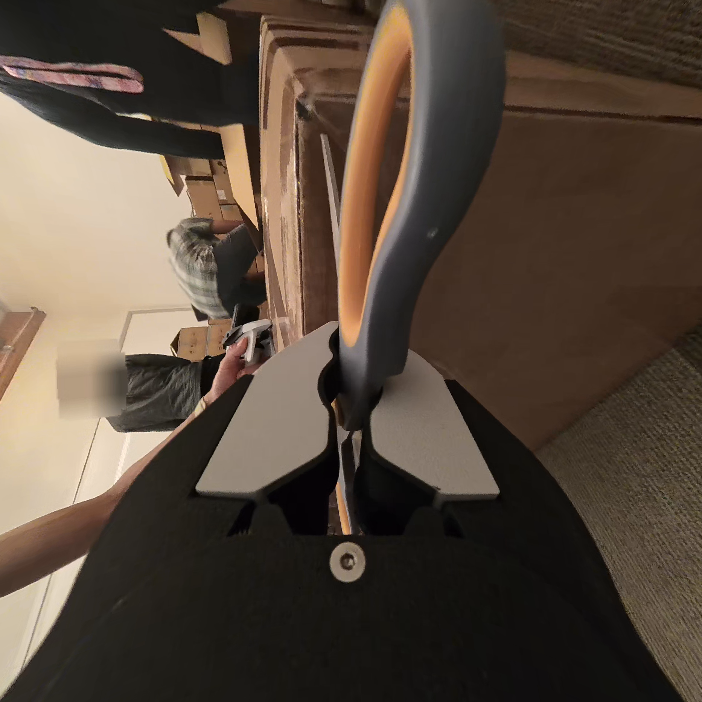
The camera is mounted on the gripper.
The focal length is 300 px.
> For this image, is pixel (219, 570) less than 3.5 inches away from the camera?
Yes
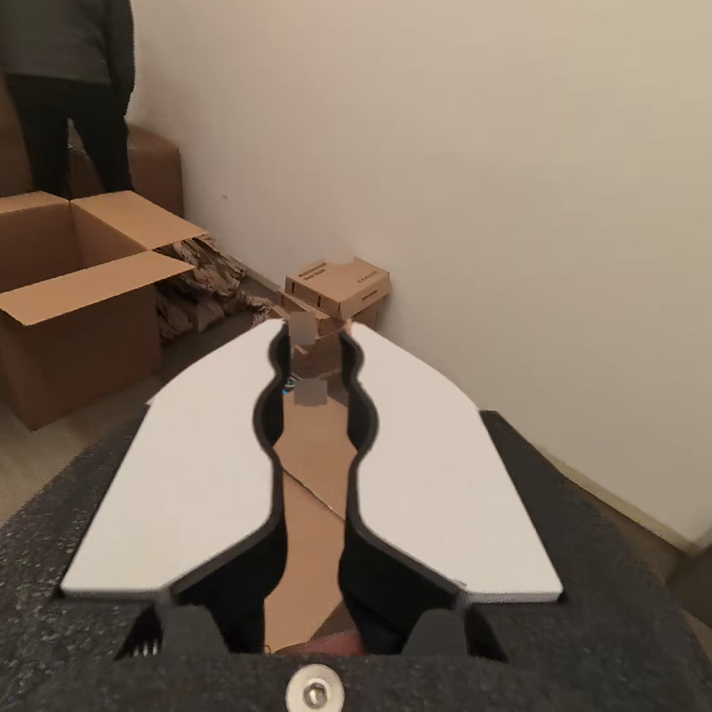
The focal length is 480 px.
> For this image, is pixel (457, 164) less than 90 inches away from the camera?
Yes
